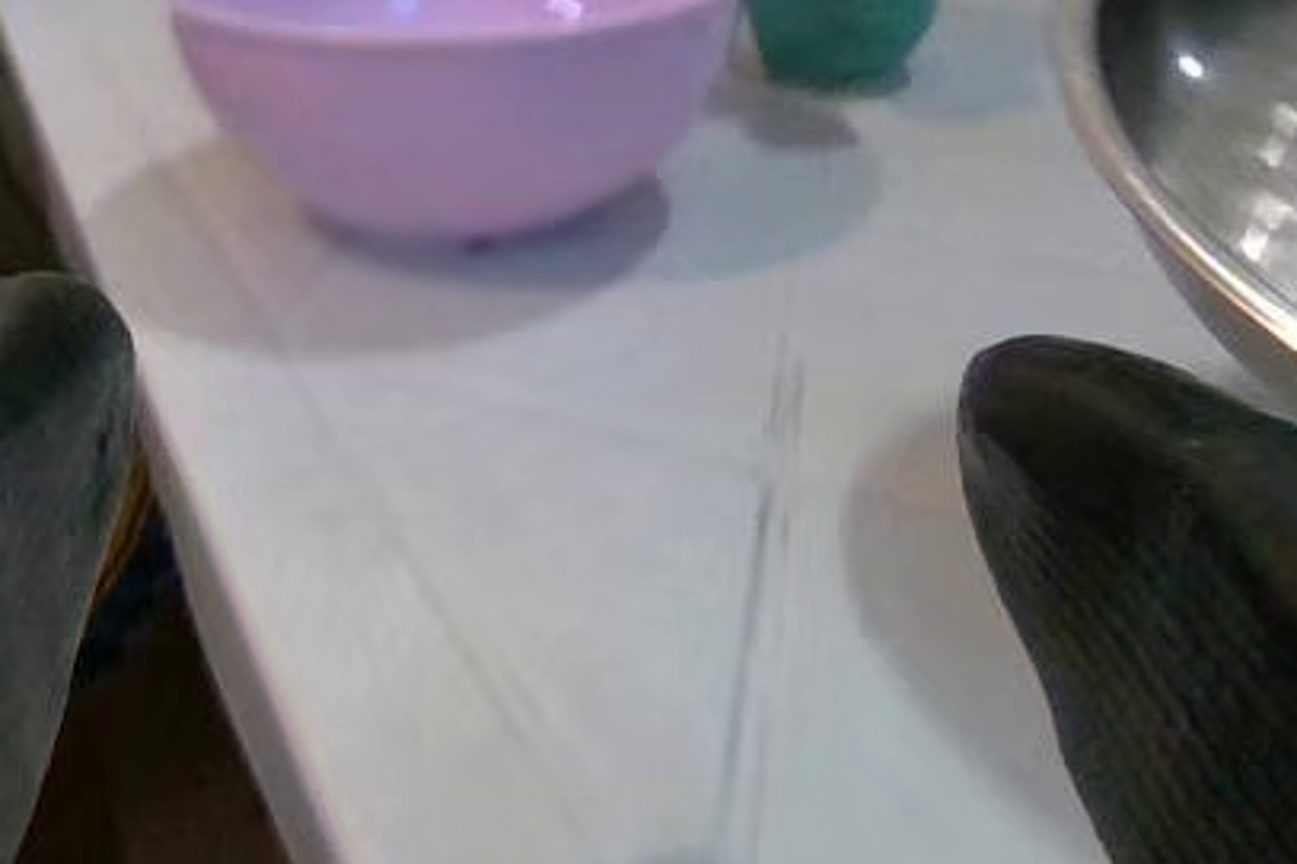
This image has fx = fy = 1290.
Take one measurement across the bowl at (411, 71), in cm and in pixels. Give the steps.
Actual size ≈ 11.9 cm
Edge pixels: (191, 84), (729, 54)
Size in the image = √((729 − 191)² + (84 − 54)²) = 539 px
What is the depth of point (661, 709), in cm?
18.3
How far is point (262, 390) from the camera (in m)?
0.258
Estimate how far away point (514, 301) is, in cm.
28.8
